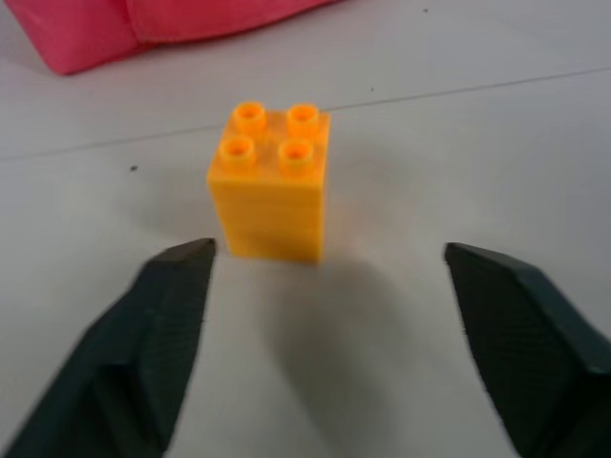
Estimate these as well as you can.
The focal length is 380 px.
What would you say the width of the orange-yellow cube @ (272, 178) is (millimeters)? ~34 mm
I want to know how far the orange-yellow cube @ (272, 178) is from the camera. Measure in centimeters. ~11.0 cm
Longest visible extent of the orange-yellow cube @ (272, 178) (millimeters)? ~51 mm
